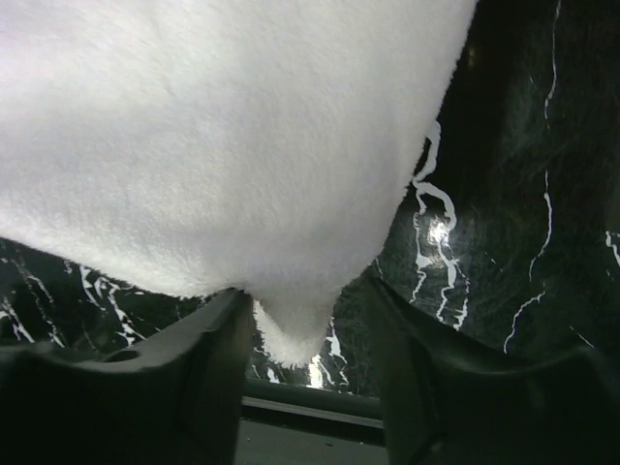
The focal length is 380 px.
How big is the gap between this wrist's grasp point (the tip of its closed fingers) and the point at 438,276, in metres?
0.080

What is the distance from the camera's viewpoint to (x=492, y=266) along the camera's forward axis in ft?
0.604

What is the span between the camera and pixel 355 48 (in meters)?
0.136

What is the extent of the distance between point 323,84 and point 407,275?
0.107 metres

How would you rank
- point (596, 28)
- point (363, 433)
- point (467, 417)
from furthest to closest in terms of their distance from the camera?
point (363, 433)
point (596, 28)
point (467, 417)

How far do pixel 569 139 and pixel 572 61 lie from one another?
0.097 ft

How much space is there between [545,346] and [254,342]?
16.9cm

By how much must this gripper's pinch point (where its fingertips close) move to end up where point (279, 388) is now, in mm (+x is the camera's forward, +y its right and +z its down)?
(114, -22, 87)

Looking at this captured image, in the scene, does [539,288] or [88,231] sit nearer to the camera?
[88,231]

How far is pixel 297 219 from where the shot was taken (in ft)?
0.465

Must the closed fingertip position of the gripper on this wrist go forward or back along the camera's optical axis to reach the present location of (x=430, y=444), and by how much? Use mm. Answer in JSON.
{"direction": "back", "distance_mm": 76}

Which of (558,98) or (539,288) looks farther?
(539,288)

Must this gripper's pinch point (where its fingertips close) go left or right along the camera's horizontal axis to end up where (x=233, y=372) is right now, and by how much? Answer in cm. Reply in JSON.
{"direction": "left", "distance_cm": 2.2}

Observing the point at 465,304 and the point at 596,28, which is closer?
the point at 596,28

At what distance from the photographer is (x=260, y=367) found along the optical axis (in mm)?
259

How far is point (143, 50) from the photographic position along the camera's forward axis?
0.145 metres

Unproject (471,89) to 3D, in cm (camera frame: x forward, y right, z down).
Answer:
(15.5, 6.5, -6.1)

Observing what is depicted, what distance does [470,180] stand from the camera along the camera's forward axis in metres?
0.170

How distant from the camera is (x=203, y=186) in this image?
0.476ft

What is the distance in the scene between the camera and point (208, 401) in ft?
0.285

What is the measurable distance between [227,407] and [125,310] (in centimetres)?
20.3

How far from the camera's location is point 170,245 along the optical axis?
0.142 m

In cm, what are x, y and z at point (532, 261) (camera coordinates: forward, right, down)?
(17.7, 10.3, 1.2)

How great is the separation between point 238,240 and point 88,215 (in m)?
0.059

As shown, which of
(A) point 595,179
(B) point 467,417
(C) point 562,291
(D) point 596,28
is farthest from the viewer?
(C) point 562,291

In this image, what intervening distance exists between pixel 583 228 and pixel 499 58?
0.082 metres

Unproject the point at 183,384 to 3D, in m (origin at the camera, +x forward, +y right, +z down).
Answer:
(0.071, -0.024, 0.028)
